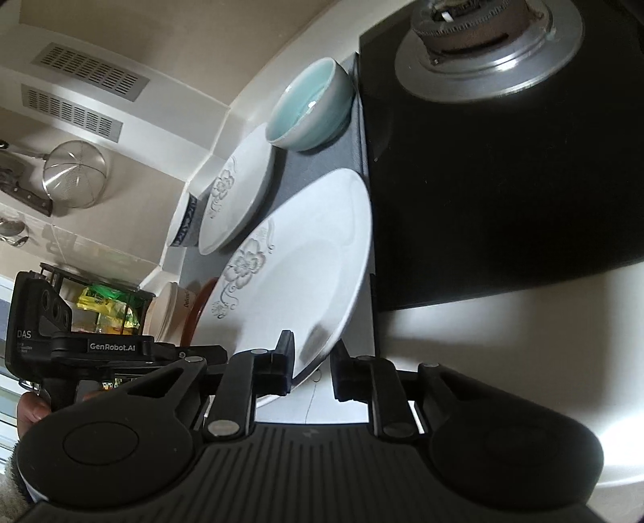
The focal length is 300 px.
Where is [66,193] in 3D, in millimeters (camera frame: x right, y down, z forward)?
(-499, -151, 445)

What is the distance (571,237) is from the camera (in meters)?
0.106

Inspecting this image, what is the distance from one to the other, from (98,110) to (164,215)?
0.295m

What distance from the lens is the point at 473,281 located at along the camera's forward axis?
14.6 centimetres

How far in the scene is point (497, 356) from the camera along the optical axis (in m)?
0.124

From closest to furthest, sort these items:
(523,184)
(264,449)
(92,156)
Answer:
(264,449), (523,184), (92,156)

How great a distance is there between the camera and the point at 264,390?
3.83 inches

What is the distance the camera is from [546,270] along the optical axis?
0.114m

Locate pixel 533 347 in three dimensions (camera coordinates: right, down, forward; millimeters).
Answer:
(104, 37, 111)

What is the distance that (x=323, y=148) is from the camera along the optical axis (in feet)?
1.018

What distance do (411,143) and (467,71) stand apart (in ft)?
0.258

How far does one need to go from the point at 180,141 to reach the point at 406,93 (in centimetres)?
48.6

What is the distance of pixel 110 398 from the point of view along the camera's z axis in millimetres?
57

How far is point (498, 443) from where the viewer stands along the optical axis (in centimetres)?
4.5

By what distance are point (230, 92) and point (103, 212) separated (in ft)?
1.263

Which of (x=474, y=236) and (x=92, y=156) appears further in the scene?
(x=92, y=156)

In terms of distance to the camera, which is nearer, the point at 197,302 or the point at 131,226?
the point at 197,302

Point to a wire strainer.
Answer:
[74,174]
